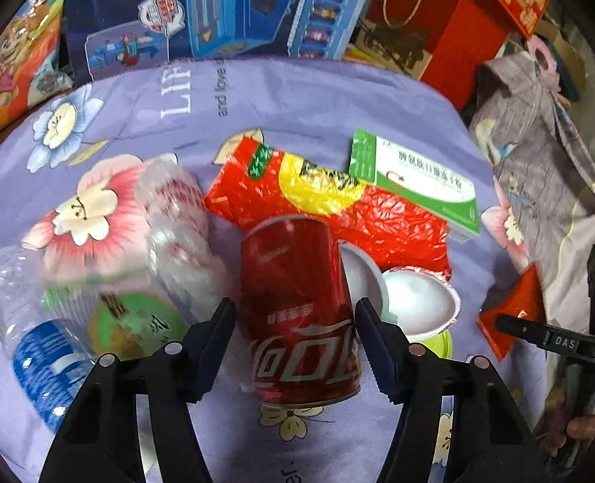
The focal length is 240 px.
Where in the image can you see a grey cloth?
[540, 127]

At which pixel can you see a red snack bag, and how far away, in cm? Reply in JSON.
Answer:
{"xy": [332, 208], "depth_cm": 18.7}

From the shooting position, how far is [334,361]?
0.306ft

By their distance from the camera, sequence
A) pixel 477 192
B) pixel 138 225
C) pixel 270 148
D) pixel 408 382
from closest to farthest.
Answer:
1. pixel 408 382
2. pixel 138 225
3. pixel 270 148
4. pixel 477 192

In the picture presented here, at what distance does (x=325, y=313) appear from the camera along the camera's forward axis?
0.100 meters

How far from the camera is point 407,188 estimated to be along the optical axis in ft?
0.653

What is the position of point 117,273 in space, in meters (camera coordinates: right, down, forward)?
(-0.128, 0.023, 0.134)

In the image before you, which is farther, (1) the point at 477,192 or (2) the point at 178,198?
(1) the point at 477,192

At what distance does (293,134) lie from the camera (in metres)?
0.215

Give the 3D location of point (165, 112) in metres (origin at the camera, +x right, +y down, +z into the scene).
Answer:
(-0.150, -0.148, 0.212)

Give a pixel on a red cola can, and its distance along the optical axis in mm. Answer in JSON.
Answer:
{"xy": [300, 313], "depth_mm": 98}

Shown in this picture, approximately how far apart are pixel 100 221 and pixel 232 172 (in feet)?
0.381

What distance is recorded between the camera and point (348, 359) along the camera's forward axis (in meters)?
0.097

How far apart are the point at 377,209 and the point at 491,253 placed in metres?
0.200

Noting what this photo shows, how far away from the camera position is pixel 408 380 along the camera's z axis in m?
0.061

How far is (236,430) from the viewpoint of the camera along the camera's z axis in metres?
0.108

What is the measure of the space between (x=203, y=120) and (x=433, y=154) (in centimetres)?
30.1

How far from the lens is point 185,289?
4.01 inches

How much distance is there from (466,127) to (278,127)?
1.649ft

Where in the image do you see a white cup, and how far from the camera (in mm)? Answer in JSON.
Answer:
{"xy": [417, 302], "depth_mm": 152}

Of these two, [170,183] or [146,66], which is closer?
[170,183]
